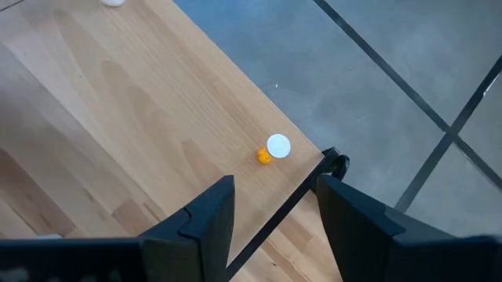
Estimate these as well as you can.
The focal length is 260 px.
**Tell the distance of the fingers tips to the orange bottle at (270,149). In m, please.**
0.161 m

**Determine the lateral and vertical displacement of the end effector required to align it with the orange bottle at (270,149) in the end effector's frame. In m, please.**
0.004 m right, 0.046 m down

